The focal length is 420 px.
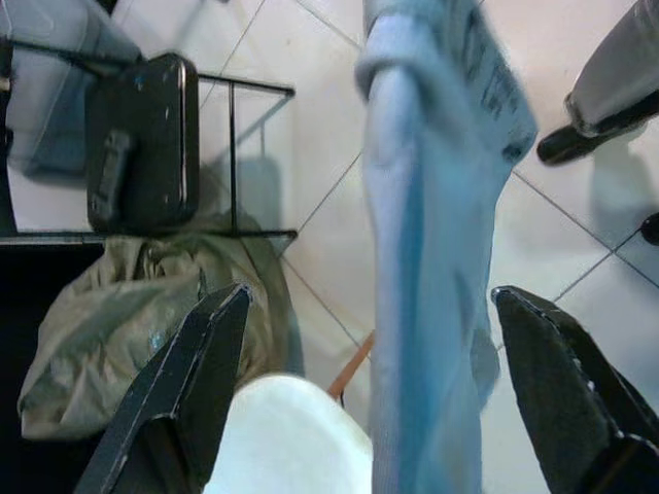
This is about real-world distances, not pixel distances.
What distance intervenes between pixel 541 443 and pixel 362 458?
2.033 ft

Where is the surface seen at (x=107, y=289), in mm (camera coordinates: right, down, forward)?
(-446, 88, 826)

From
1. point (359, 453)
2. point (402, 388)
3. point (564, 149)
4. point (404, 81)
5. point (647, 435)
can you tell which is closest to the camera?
point (647, 435)

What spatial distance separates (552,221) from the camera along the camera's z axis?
0.868 metres

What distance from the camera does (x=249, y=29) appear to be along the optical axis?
4.245 ft

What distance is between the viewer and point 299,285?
45.05 inches

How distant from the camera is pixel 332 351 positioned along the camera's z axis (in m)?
1.087

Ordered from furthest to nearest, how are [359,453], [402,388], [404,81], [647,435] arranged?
[359,453]
[404,81]
[402,388]
[647,435]

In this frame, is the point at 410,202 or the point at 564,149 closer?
the point at 410,202

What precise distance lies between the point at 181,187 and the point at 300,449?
55.6 centimetres

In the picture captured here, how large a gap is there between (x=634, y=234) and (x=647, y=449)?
35.64 inches

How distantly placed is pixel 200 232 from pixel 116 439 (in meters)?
0.977

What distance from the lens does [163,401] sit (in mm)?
69

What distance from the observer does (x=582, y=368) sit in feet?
0.245

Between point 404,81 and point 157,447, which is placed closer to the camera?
point 157,447

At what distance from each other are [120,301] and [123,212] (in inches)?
8.57

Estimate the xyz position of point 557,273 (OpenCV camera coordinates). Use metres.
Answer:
(0.474, 0.058, 0.861)

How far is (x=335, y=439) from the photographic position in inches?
26.06

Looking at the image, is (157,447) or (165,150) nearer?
(157,447)

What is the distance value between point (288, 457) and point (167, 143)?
67.0 centimetres

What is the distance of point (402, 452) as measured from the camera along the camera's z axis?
0.090 m

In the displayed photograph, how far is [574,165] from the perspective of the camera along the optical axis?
845mm

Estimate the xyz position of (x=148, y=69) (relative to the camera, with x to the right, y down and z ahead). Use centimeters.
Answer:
(-41.1, -39.9, 93.4)
